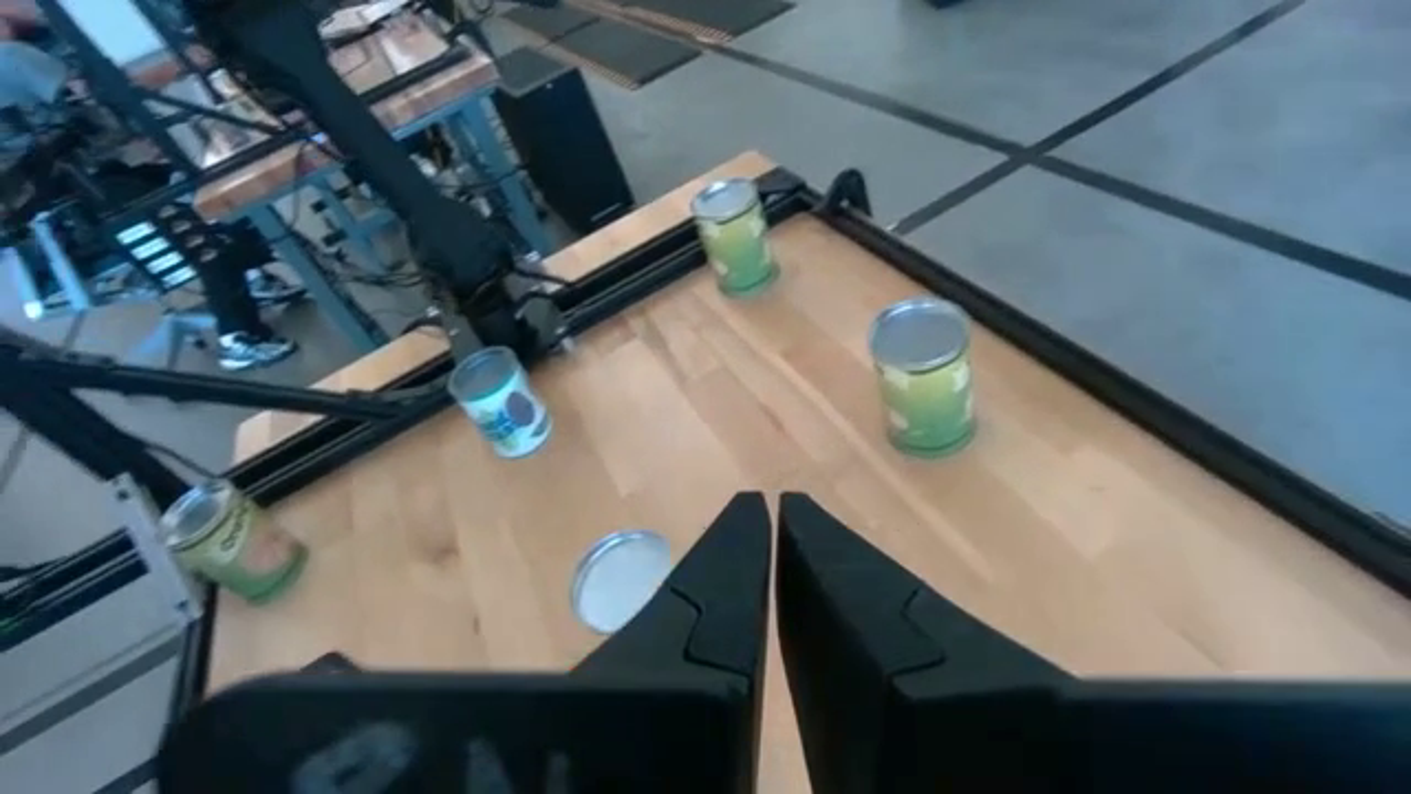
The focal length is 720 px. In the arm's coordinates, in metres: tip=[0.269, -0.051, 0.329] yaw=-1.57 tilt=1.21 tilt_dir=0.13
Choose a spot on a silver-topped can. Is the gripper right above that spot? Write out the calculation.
Silver-topped can: at (622, 578)
Going straight down, the gripper lands: below the picture
Offset right in the picture ≈ -0.147 m
Offset up in the picture ≈ 0.166 m
Picture right, in the arm's axes = (cos(yaw), sin(yaw)) = (cos(-1.57), sin(-1.57)) = (0.001, -1.000)
Picture up, in the arm's axes = (-sin(yaw), cos(yaw)) = (1.000, 0.001)
Move = offset right × picture right + offset up × picture up = -0.147 × (0.001, -1.000) + 0.166 × (1.000, 0.001) = (0.166, 0.147) m
New position = tip + move = (0.269, -0.051) + (0.166, 0.147) = (0.435, 0.096) m
Distance to move = √(0.166² + 0.147²) = 0.222 m
Lined up (within 0.02 m)? 0.222 ≥ 0.02, so no
